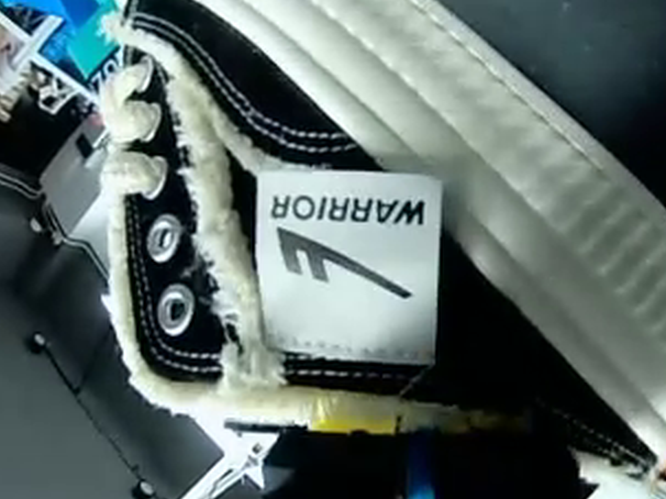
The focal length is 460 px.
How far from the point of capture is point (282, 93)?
0.336ft

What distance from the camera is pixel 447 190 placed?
0.265 ft

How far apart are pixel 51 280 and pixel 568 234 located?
12.261 feet

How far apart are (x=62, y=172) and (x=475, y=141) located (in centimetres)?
389.8

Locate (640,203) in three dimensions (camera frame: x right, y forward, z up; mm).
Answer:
(55, 70, 7)

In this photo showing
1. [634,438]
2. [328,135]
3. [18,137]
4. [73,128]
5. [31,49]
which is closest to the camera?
[634,438]

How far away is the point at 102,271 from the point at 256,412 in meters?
3.512

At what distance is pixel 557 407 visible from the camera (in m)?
0.080

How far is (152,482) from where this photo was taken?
2.723m

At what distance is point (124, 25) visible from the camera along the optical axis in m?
0.127

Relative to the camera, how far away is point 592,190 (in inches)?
2.84

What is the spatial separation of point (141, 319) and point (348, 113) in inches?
2.83

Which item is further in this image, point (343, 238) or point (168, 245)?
point (168, 245)

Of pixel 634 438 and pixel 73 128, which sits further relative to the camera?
pixel 73 128

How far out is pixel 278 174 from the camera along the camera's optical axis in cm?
8.7

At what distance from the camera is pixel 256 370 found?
0.092 meters

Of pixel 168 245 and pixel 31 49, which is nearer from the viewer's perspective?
pixel 168 245

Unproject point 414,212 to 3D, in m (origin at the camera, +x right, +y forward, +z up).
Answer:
(0.014, 0.079, 0.006)

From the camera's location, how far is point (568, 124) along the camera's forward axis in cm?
7.5

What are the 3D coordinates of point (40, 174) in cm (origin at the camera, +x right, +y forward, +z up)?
(-247.5, 327.1, 54.1)

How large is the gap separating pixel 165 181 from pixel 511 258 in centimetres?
9.1

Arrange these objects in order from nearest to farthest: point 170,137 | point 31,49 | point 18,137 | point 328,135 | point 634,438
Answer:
point 634,438 < point 328,135 < point 170,137 < point 31,49 < point 18,137

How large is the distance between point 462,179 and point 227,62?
0.221ft
